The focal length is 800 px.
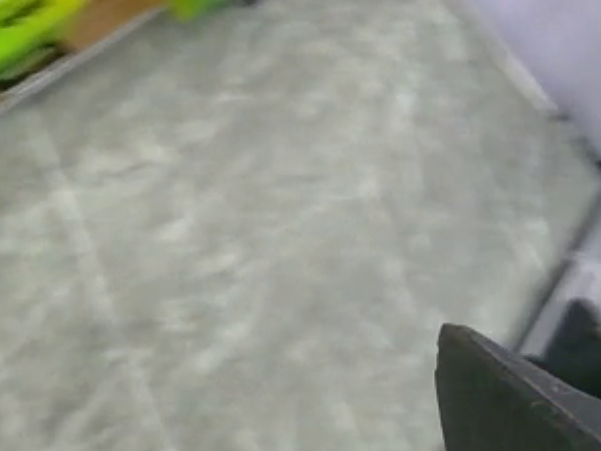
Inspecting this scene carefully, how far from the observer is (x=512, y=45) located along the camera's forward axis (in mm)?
754

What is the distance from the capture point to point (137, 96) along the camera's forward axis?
524 millimetres

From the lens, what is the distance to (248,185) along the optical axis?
1.805 ft

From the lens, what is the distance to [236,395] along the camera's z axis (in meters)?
0.500

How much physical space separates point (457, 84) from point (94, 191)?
350mm

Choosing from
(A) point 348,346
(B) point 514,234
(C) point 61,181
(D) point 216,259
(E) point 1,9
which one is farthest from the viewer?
(B) point 514,234

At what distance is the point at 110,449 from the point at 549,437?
0.390 m

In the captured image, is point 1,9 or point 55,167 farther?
point 55,167

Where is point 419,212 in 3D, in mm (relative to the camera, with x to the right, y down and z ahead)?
(91, -10, 629)

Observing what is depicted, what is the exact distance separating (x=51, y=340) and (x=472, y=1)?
49.9 centimetres

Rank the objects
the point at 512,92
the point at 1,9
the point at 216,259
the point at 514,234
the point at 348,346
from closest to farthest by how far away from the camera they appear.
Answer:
the point at 1,9 → the point at 216,259 → the point at 348,346 → the point at 514,234 → the point at 512,92

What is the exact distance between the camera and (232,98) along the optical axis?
56.6cm

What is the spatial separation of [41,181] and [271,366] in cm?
18.8

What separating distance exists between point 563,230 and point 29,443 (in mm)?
492

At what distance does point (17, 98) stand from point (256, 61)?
18.4 cm

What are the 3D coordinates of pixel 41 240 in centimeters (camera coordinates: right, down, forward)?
(-15.4, 0.9, 46.1)

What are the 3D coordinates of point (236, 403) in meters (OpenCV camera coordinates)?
(-0.041, 0.112, 0.498)

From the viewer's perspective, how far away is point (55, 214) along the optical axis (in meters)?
0.470

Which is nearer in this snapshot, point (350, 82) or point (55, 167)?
point (55, 167)

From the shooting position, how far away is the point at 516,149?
0.714 metres

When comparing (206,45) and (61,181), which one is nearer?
(61,181)

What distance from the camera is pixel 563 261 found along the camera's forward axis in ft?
2.311

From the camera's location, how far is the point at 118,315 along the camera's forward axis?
47.3cm
